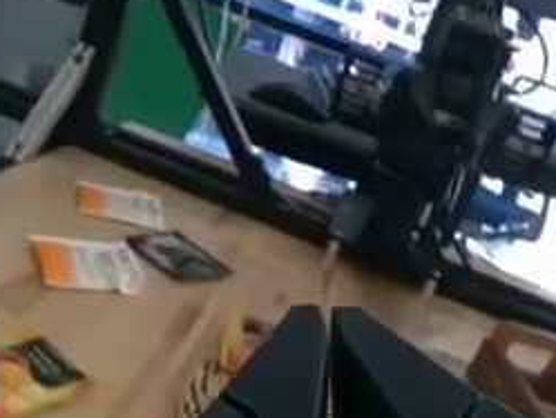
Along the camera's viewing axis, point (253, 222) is 76.8 cm out.
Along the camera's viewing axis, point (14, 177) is 64.2 cm out.
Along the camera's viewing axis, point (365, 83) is 62.0 cm out.
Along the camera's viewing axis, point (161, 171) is 77.6 cm out.
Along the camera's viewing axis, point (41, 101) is 71.3 cm out.
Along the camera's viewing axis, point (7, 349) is 40.2 cm out.
